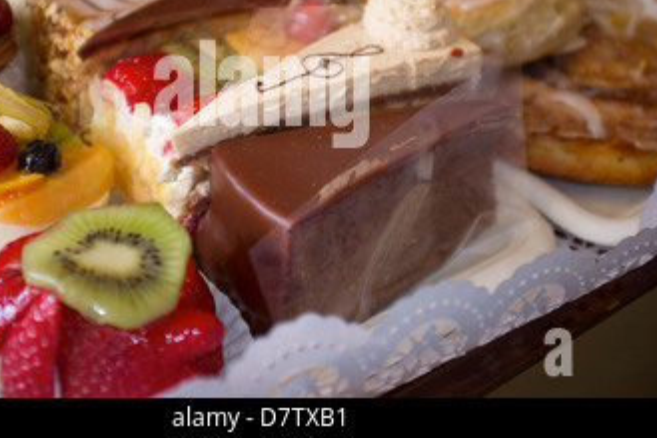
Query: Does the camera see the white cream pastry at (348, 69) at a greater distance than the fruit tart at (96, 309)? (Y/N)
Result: Y
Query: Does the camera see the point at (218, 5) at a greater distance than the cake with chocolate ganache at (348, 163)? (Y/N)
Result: Y
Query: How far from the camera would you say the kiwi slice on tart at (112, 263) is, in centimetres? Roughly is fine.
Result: 38
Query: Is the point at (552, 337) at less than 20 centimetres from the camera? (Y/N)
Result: N
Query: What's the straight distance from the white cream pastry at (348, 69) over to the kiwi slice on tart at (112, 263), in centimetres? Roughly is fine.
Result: 11
